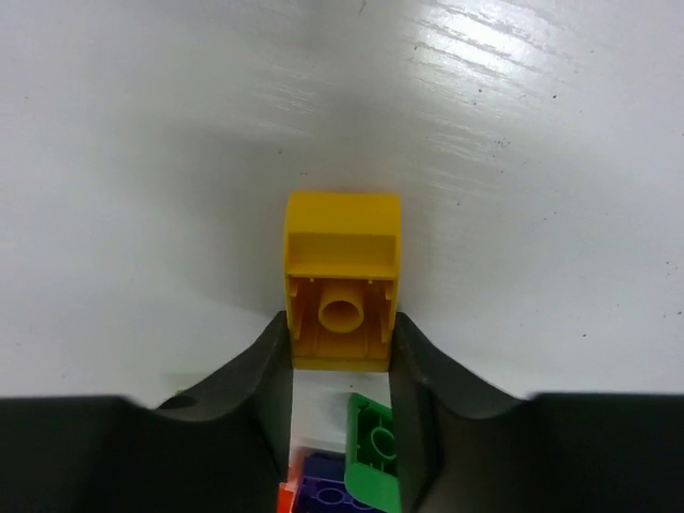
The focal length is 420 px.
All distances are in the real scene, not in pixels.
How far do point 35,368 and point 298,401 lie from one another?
0.106 m

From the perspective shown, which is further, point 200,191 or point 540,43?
point 200,191

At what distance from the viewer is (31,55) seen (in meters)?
0.108

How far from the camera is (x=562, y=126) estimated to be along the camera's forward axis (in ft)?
0.375

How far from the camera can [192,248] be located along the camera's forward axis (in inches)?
5.38

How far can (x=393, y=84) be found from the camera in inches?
4.33

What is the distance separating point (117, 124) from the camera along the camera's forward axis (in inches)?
4.60

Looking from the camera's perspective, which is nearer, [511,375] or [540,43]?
[540,43]

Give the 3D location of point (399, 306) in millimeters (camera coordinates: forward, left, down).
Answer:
(147, -17, 15)

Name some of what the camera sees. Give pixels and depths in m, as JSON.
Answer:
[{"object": "yellow brick", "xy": [344, 241], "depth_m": 0.111}]

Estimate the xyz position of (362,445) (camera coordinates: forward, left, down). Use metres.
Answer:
(0.156, -0.005, 0.068)

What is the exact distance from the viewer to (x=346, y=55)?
0.107 m

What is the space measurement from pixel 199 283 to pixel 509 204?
4.10 inches

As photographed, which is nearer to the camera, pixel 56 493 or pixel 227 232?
pixel 56 493

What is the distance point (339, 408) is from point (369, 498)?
0.117ft

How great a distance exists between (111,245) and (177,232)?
2.4 cm

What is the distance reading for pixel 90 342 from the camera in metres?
0.159

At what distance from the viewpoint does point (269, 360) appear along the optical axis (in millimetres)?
99
